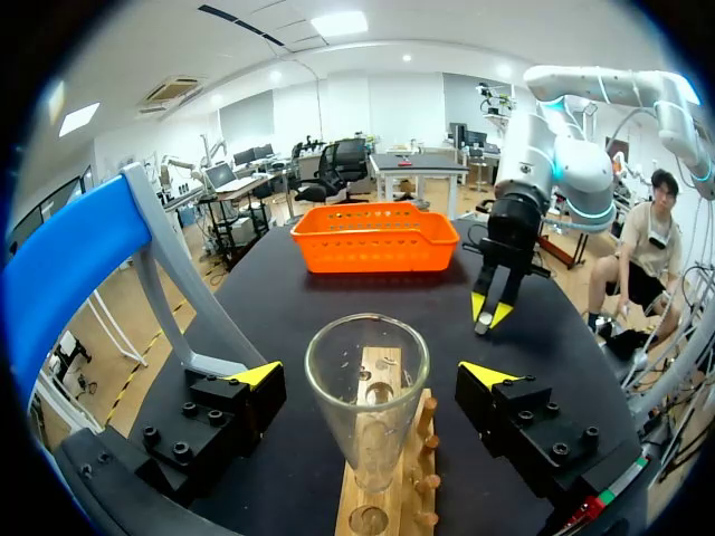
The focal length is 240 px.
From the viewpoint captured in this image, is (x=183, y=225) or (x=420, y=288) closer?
(x=420, y=288)

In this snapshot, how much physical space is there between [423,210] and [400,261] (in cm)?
191.4

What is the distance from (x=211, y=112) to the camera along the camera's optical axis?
12.743ft

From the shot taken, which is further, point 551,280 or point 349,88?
point 349,88

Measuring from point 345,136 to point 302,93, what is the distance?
1544 mm

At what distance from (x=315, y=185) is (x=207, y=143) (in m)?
1.649

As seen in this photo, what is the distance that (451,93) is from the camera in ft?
12.114

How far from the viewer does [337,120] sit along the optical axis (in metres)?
4.088

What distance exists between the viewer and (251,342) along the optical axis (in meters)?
0.305

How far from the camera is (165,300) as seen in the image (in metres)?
0.201

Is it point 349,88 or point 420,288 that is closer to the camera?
point 420,288

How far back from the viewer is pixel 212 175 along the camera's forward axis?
1.623 meters

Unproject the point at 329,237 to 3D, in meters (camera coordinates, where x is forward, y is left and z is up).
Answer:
(0.383, 0.065, 0.069)

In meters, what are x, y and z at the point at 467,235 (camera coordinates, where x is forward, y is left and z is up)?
(0.549, -0.246, 0.110)

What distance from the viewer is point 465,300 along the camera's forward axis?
0.354 m

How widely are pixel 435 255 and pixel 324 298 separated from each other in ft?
0.660

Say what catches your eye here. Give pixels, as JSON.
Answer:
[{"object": "tube", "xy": [366, 385]}]

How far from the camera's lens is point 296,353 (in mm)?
290
